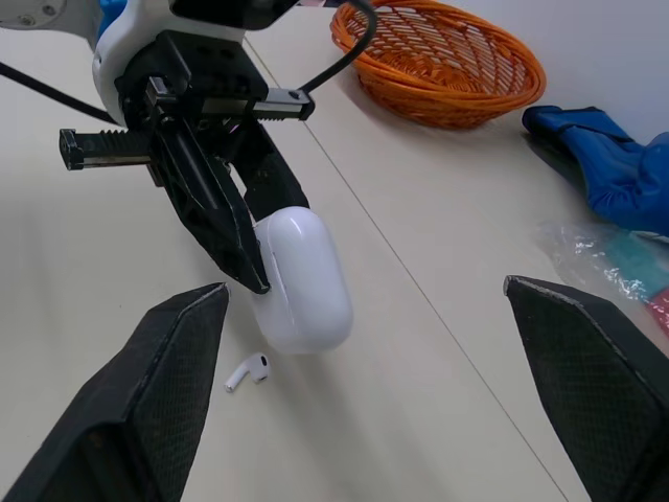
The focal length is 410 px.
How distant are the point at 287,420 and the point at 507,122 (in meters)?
0.491

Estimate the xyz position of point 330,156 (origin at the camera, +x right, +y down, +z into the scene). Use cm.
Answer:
(-0.7, -10.0, 42.3)

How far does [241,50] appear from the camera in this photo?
169mm

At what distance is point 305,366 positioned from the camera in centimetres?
27.2

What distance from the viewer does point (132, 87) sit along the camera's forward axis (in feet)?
0.527

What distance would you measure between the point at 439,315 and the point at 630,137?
0.391 meters

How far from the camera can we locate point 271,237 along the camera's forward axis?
13.7cm

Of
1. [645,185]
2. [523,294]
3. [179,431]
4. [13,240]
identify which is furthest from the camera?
[645,185]

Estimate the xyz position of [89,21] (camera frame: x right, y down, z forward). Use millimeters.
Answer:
(-110, -103, 180)

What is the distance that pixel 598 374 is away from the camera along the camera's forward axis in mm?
68

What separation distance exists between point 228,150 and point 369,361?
176mm

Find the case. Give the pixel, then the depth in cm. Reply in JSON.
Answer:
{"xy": [304, 276], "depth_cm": 13.3}

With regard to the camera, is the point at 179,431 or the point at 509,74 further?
the point at 509,74

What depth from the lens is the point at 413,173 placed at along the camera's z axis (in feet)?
1.434

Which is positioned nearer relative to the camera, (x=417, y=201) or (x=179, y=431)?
(x=179, y=431)

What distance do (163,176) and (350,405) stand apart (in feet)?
0.596

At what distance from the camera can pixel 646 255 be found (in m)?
0.383

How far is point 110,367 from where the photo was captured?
0.064m
